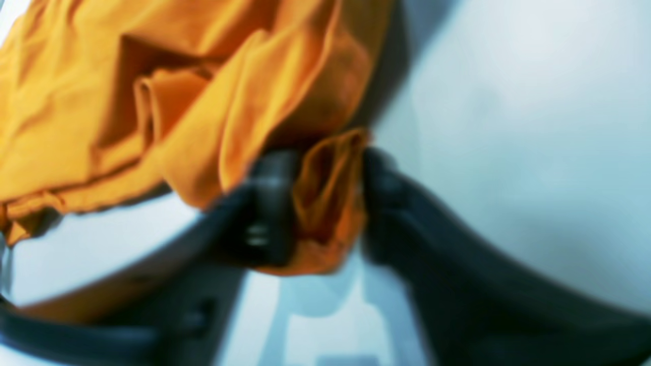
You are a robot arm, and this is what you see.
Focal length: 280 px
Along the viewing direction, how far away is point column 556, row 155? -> 12.7 cm
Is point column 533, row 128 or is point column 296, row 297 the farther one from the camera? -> Point column 296, row 297
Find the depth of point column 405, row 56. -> 15.4 cm
